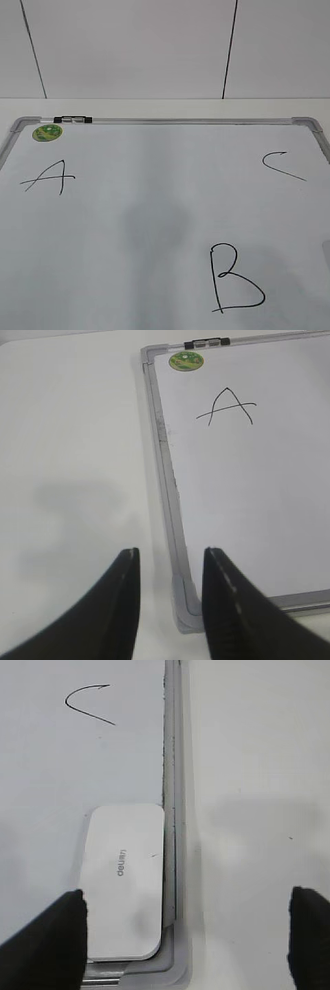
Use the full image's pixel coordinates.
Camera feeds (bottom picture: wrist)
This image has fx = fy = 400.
Within 4 cm, is the end effector aimed at the eraser @ (125, 882)? Answer: Nope
Distance the end effector must still advance to draw level with the eraser @ (125, 882)? Answer: 15.3 cm
